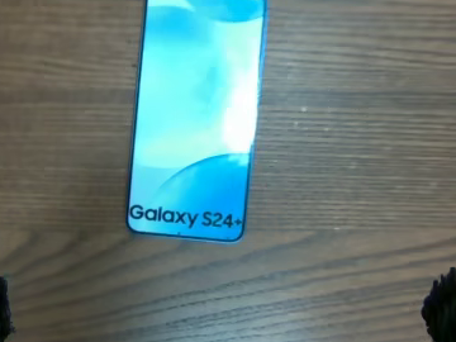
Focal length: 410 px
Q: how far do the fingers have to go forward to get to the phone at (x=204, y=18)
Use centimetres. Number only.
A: 19.2
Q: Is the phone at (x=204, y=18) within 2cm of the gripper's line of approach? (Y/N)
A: N.
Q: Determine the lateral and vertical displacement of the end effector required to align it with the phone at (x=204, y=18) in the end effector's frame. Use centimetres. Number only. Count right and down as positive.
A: [-0.2, -3.6]
